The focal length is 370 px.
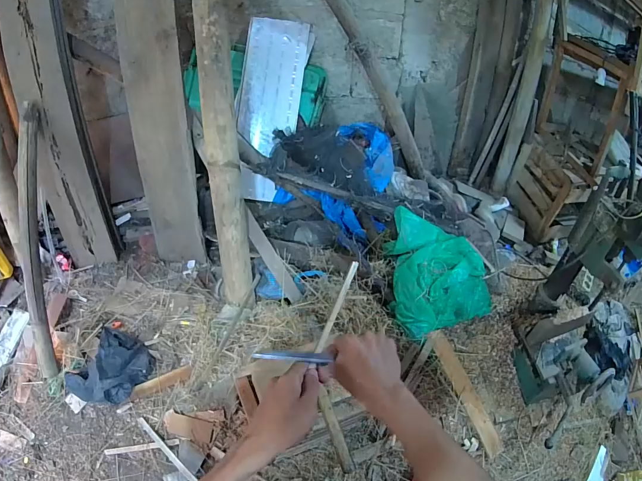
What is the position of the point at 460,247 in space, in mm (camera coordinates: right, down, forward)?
(413, 14, 1024)

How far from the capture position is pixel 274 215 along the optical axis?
127.0cm

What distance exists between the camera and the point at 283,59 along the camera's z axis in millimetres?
1181

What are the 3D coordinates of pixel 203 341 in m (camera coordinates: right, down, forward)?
(-0.311, 0.271, 0.916)

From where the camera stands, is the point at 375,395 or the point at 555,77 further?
the point at 555,77

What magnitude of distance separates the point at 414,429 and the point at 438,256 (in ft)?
2.397

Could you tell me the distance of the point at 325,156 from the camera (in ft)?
3.664

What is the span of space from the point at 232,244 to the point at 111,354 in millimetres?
447

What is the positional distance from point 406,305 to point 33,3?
1.351 metres

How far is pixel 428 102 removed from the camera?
55.94 inches

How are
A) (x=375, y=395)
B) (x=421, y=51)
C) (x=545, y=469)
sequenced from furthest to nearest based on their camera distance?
(x=421, y=51) > (x=545, y=469) > (x=375, y=395)

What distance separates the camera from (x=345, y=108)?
146.6 centimetres

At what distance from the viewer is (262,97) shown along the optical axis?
3.982 feet

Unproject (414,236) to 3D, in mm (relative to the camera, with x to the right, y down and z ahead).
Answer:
(270, -15, 1028)

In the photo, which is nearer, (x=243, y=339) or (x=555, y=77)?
(x=243, y=339)

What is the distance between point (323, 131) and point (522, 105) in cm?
94.5

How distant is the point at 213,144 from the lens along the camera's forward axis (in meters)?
0.838

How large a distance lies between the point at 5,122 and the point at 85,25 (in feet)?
1.610

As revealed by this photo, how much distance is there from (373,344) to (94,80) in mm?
1409

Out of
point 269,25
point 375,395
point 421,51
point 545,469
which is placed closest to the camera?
point 375,395

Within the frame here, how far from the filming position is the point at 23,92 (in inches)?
28.18

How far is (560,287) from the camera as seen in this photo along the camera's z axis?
2.827 ft

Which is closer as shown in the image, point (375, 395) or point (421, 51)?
point (375, 395)
